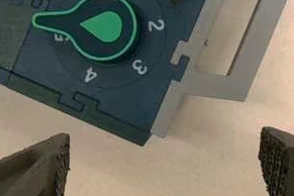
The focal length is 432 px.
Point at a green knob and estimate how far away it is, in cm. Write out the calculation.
Location: (104, 27)
Opposite edges: (34, 27), (138, 27)
Span in the image = 138 - 34 = 104 px
Actual span ≈ 6.4 cm
Depth = focal length · actual span / span in the image = 432 · 6.4 / 104 = 26.6 cm
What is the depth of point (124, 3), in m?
0.261
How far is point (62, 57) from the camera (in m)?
0.285
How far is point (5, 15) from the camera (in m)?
0.291
